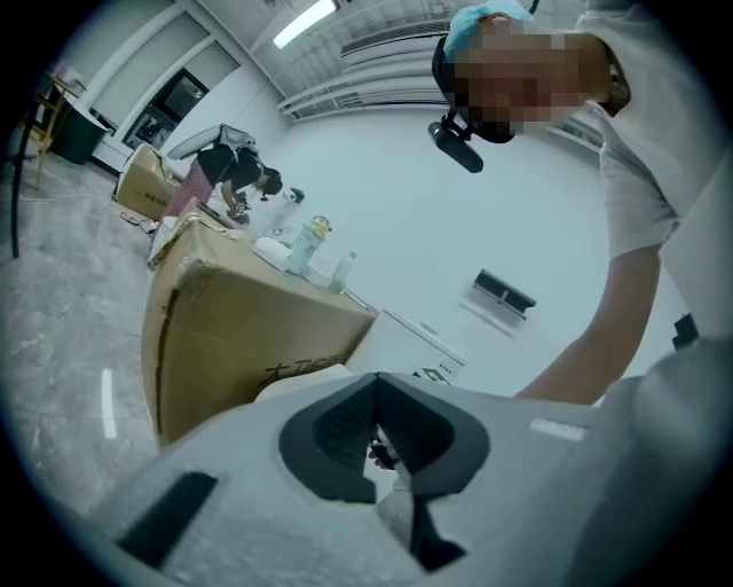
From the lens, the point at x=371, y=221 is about 1124 mm away.
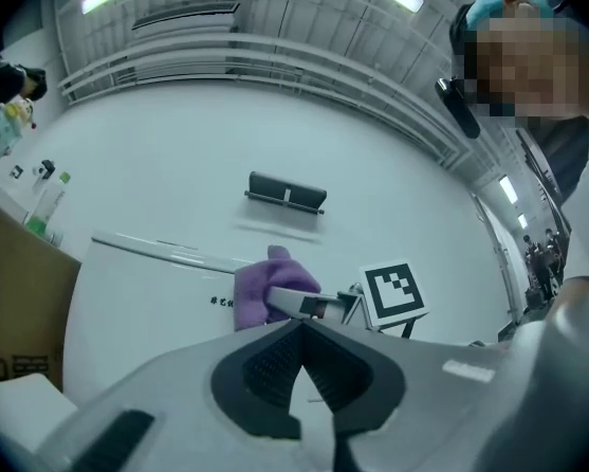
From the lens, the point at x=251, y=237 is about 532 mm away.
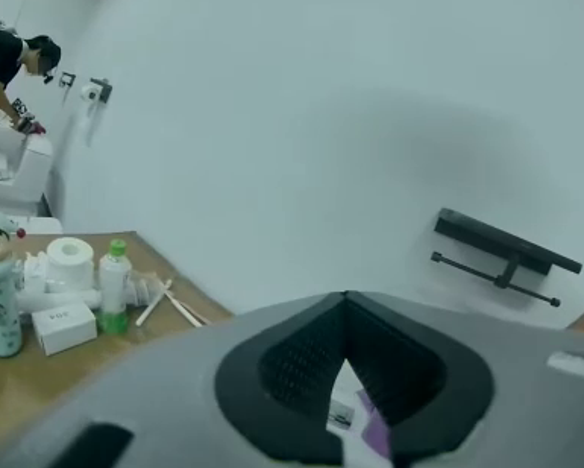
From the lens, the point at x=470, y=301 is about 397 mm away.
